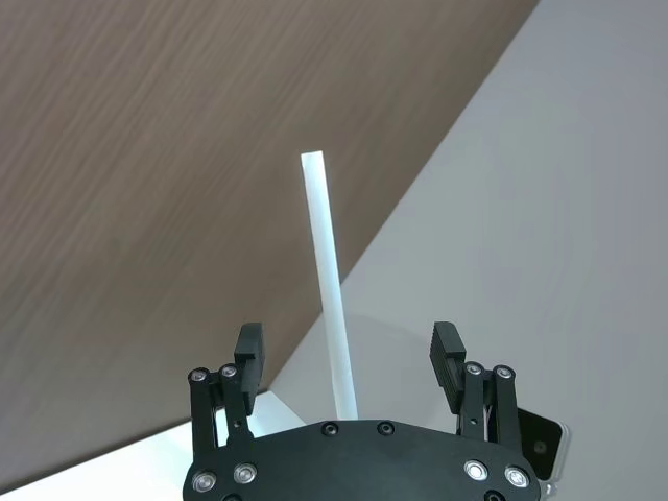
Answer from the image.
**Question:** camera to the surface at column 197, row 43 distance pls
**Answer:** 240mm.

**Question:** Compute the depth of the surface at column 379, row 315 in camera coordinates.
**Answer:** 727mm.

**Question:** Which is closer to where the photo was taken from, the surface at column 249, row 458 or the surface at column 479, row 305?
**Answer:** The surface at column 249, row 458.

